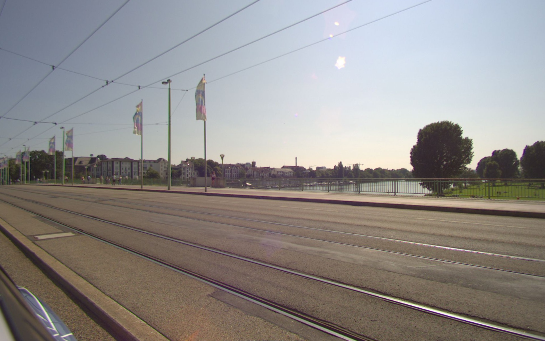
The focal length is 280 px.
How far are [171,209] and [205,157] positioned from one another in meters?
12.7

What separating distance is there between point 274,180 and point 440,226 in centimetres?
1770

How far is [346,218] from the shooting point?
9993mm

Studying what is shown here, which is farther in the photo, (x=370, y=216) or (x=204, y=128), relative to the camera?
(x=204, y=128)

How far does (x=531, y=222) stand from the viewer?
897cm

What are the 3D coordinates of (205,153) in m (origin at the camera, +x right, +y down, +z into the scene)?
(-5.42, -1.33, 24.28)

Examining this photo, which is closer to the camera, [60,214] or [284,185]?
[60,214]

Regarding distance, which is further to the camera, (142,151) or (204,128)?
(142,151)

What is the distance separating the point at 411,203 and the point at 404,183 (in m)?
5.12

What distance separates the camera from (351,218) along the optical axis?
32.4 ft

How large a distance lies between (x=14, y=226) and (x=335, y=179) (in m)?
18.1

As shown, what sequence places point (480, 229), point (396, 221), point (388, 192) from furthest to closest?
point (388, 192) → point (396, 221) → point (480, 229)

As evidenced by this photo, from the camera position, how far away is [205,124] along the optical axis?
80.1 ft

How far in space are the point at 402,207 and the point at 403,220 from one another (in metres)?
4.30

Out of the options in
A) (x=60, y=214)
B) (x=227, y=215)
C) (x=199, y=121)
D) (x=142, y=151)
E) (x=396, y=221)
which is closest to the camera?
(x=396, y=221)

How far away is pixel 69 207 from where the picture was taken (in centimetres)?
1342

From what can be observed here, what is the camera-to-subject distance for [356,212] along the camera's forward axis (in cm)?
1155

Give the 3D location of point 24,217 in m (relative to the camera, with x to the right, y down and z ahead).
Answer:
(-8.62, 1.64, 10.01)

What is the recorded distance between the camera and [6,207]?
13.6 m

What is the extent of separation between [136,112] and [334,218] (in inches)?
1140

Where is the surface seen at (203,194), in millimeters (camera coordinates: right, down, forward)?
(-5372, 2013, 23443)

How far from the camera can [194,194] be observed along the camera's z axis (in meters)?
24.2

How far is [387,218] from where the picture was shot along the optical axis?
9.85m
